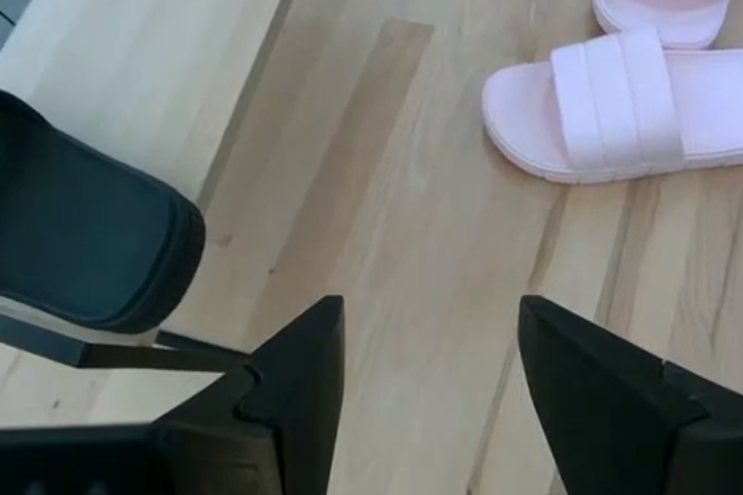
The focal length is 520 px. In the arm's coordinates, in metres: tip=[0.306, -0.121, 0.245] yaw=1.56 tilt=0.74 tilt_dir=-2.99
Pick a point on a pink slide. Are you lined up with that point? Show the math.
Pink slide: at (626, 111)
Spot straight below the gripper: (455, 391)
Error right in the image: about 0.122 m
Error up in the image: about 0.171 m
Image right, in the arm's axes = (cos(yaw), sin(yaw)) = (cos(1.56), sin(1.56)) = (0.011, 1.000)
Image up, in the arm's axes = (-sin(yaw), cos(yaw)) = (-1.000, 0.011)
Move = error right * image right + error up * image up = 0.122 * (0.011, 1.000) + 0.171 * (-1.000, 0.011) = (-0.170, 0.124) m
Target = tip + move = (0.306, -0.121) + (-0.170, 0.124) = (0.136, 0.003) m
Length of the move = sqrt((-0.170)^2 + 0.124^2) = 0.210 m
Lined up (within 0.02 m)? 0.210 >= 0.02, so no
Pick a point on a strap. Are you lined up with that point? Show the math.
Strap: at (612, 79)
Spot straight below the gripper: (455, 391)
Error right in the image: about 0.116 m
Error up in the image: about 0.195 m
Image right, in the arm's axes = (cos(yaw), sin(yaw)) = (cos(1.56), sin(1.56)) = (0.011, 1.000)
Image up, in the arm's axes = (-sin(yaw), cos(yaw)) = (-1.000, 0.011)
Move = error right * image right + error up * image up = 0.116 * (0.011, 1.000) + 0.195 * (-1.000, 0.011) = (-0.194, 0.118) m
Target = tip + move = (0.306, -0.121) + (-0.194, 0.118) = (0.112, -0.003) m
Length of the move = sqrt((-0.194)^2 + 0.118^2) = 0.227 m
Lined up (within 0.02 m)? 0.227 >= 0.02, so no
